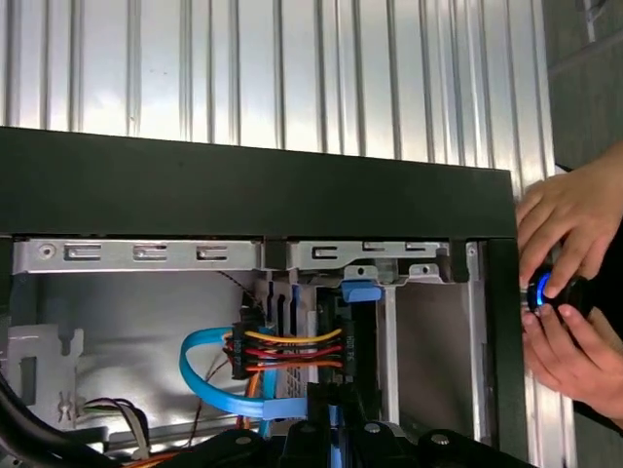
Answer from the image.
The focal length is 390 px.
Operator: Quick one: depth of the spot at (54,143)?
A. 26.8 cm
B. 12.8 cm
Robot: B
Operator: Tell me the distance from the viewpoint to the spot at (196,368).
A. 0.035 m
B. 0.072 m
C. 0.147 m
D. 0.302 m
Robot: D
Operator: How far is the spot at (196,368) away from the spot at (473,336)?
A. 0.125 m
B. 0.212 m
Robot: B
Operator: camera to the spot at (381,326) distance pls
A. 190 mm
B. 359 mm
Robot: A
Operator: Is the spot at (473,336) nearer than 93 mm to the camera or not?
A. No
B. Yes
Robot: A
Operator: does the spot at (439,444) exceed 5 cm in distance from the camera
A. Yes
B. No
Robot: A
